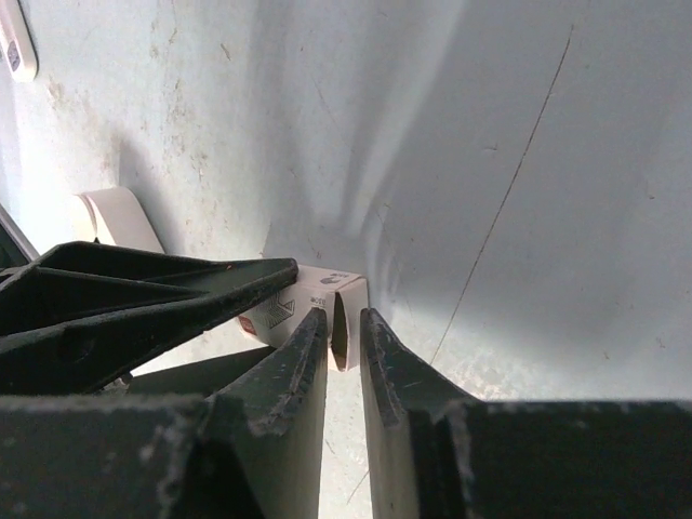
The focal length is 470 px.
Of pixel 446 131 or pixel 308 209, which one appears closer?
pixel 446 131

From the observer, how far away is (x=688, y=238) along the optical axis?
0.315 feet

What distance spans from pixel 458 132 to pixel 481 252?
0.108ft

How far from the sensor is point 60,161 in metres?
0.312

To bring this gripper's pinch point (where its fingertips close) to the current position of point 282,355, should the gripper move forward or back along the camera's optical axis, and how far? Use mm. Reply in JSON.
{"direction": "back", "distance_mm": 47}

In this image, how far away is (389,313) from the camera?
0.511ft

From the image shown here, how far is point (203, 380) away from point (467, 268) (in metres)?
0.097

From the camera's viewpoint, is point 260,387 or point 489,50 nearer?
point 260,387

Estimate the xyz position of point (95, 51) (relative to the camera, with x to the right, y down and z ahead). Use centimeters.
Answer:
(-12.9, -10.8, 23.8)

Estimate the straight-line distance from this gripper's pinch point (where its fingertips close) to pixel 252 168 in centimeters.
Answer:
7.2

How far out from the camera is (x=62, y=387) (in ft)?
0.334

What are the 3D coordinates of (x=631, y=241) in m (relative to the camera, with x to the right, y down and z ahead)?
(0.064, -0.004, 0.103)

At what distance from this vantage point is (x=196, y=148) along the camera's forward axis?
0.666 ft

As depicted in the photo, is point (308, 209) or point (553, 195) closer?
point (553, 195)

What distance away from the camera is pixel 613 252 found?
10.6 cm

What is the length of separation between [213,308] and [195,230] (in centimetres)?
9.6

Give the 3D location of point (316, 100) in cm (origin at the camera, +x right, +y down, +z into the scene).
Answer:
(-1.0, -5.2, 15.1)

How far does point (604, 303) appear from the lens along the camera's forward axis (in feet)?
0.361

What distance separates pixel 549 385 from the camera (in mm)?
125

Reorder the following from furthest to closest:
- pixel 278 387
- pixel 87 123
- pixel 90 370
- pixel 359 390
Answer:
pixel 87 123 > pixel 359 390 > pixel 90 370 > pixel 278 387

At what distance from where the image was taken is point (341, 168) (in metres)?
0.152

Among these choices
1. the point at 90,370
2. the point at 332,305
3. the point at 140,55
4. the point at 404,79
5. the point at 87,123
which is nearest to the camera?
the point at 90,370

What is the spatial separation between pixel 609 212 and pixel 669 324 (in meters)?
0.028

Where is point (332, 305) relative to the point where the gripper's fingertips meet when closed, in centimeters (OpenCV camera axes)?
(-0.3, -0.3, 0.3)

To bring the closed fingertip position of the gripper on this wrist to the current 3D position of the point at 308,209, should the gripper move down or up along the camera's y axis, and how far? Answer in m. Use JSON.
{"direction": "up", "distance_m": 0.036}

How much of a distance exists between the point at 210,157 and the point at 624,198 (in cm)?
15.6

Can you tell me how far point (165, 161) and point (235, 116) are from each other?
61 mm
